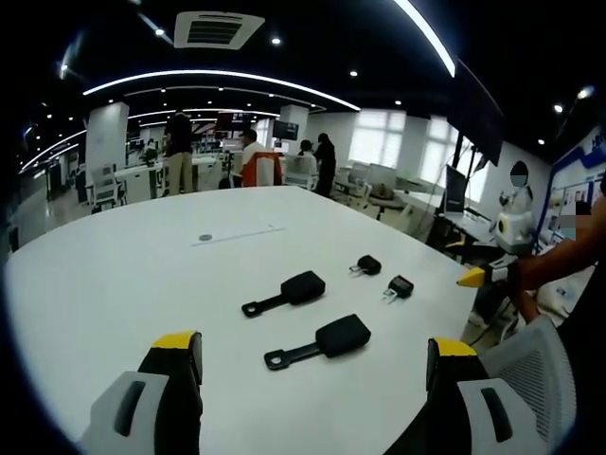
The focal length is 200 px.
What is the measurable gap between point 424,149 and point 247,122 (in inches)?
151.50

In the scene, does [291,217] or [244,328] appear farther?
[291,217]

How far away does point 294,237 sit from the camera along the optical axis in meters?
0.600

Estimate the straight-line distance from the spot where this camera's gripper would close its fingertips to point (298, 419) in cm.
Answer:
15.4

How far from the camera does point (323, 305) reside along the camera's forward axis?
360 mm

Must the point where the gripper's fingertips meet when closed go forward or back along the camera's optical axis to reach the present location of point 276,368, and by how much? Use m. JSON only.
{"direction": "forward", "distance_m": 0.114}

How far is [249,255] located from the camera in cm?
47.4

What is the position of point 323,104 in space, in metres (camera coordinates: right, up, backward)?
(0.352, 4.343, -5.092)

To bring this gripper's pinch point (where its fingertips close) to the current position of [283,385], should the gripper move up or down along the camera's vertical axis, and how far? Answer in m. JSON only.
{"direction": "down", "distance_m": 0.119}

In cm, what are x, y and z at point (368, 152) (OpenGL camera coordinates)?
(154.2, 254.0, -488.8)

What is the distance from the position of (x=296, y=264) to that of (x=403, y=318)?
265 mm

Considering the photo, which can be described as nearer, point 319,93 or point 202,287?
point 202,287

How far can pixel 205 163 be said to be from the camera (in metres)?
2.671

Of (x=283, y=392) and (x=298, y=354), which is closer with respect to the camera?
(x=283, y=392)

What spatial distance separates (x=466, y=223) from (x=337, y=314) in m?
0.859

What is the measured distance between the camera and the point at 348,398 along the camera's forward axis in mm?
201

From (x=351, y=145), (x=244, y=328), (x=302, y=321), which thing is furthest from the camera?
(x=351, y=145)

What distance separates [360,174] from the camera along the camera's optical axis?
3.630 m

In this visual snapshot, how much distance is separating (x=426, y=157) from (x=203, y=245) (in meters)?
4.845

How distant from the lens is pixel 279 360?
240 mm

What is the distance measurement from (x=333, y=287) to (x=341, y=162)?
5.797 m

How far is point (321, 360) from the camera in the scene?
253mm

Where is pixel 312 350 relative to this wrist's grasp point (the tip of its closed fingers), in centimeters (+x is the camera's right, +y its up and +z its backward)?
(-0.2, -9.0, -14.4)

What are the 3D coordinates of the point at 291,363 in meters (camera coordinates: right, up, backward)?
(-0.028, -0.161, -0.242)

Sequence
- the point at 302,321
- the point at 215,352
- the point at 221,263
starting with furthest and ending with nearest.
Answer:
the point at 221,263, the point at 302,321, the point at 215,352

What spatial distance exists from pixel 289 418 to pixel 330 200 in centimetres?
102.8

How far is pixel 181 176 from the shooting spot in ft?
6.808
